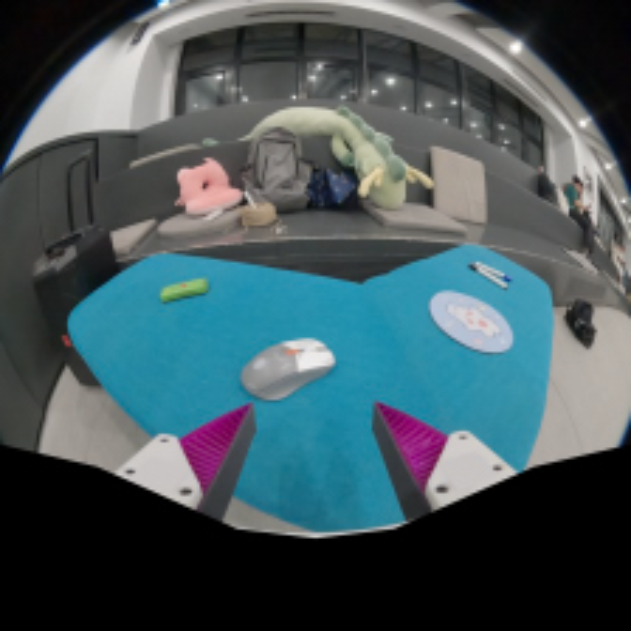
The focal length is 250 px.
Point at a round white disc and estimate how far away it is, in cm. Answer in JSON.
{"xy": [471, 319], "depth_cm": 42.8}
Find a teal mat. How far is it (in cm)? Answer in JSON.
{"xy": [339, 311], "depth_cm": 45.5}
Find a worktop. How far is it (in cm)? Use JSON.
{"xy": [161, 395], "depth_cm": 28.2}
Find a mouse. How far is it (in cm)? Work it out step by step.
Location: (288, 367)
Endpoints: (273, 344), (298, 388)
Apparent size = sqrt((298 - 273)^2 + (388 - 344)^2) = 51 px
Actual size: about 6.6 cm
Distance from the camera = focal length * actual size / apparent size = 250 * 6.6 / 51 = 32.4 cm
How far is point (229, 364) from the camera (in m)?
0.339
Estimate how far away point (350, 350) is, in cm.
36.9
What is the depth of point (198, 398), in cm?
28.6
